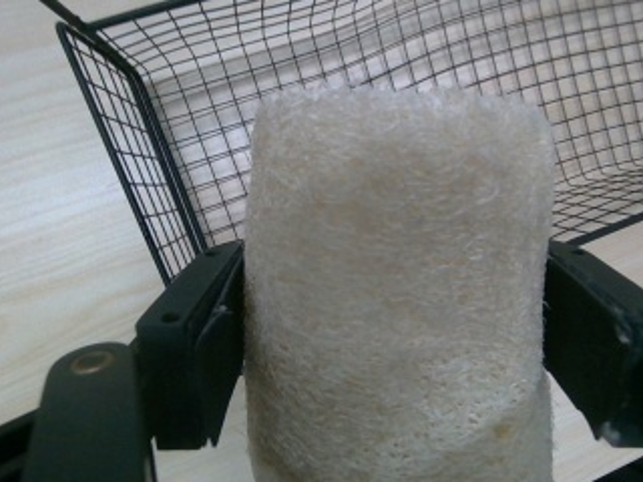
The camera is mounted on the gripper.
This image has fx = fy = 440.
What's the z-distance of the basket at pixel (151, 191) from the camera, in centimeters? No need to be exact. Use a full sentence.
Answer: The distance from the camera to the basket at pixel (151, 191) comes out to 24 centimetres.
Need the closer of the surface at (380, 450) and the surface at (449, 73) to the camera. Use a full sentence.
Answer: Of the two, the surface at (380, 450) and the surface at (449, 73), the one nearest the camera is the surface at (380, 450).
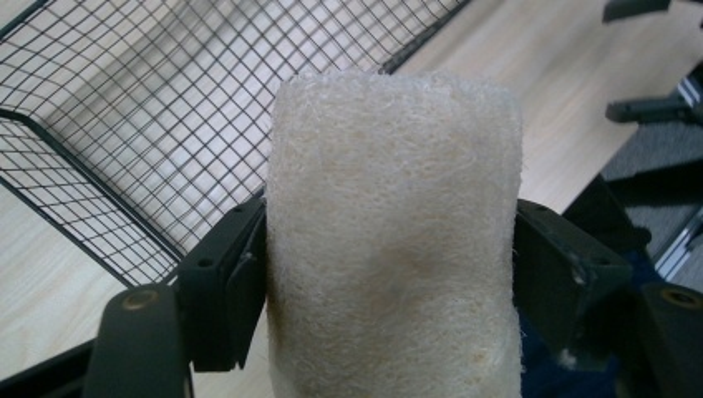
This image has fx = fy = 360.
What's the z-distance of the roll at pixel (393, 241) from the camera, in centimeters? No need to be exact. Use a full sentence.
Answer: The distance from the camera to the roll at pixel (393, 241) comes out to 7 centimetres.
Need the closer of the surface at (514, 70) and the surface at (179, 78) to the camera. Use a full sentence.
Answer: Of the two, the surface at (514, 70) and the surface at (179, 78), the one nearest the camera is the surface at (179, 78).
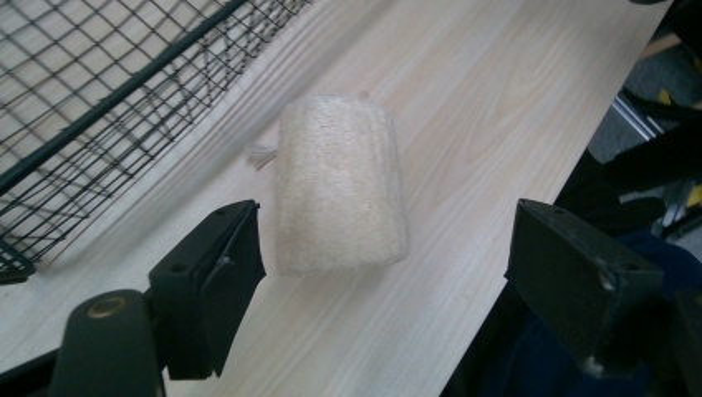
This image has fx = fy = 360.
What's the z-distance of the roll at pixel (341, 194) from the camera, in centimeters? No need to be exact. Use a full sentence.
Answer: The distance from the camera to the roll at pixel (341, 194) comes out to 15 centimetres.
Need the closer of the surface at (96, 257) and the surface at (197, 63) to the camera. Use a full sentence.
Answer: Of the two, the surface at (96, 257) and the surface at (197, 63), the one nearest the camera is the surface at (96, 257).
